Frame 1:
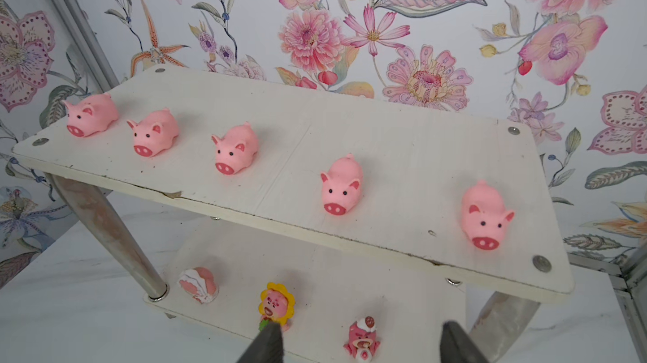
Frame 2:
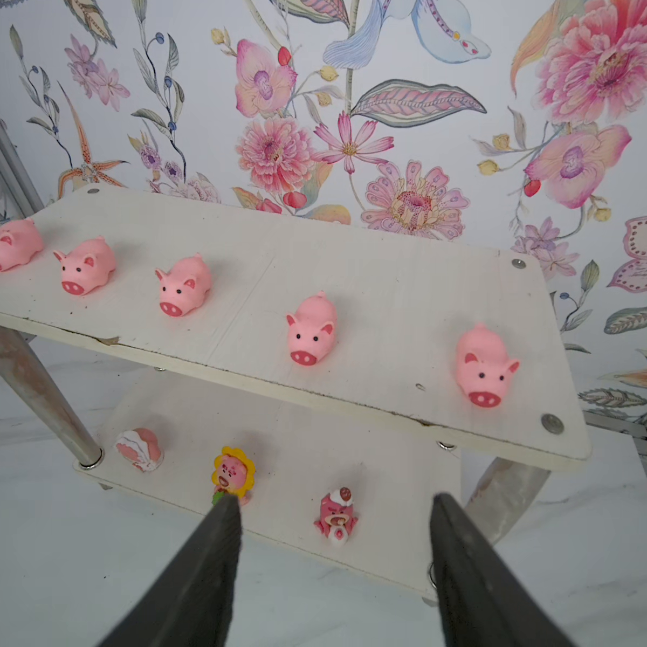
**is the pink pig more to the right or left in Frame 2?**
right

